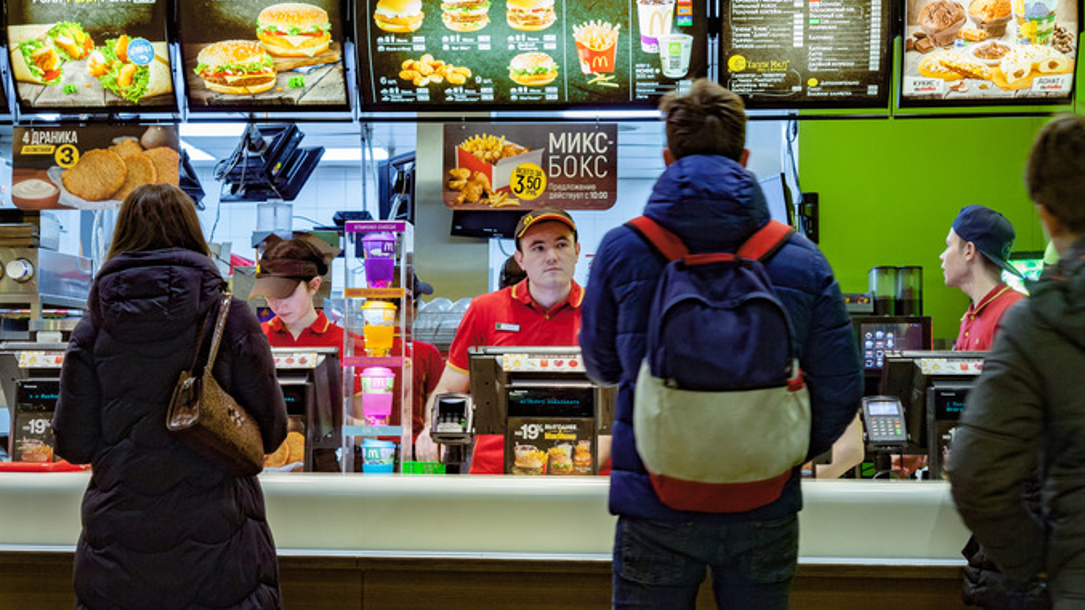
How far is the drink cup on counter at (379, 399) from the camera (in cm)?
325.8
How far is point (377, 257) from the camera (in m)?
3.27
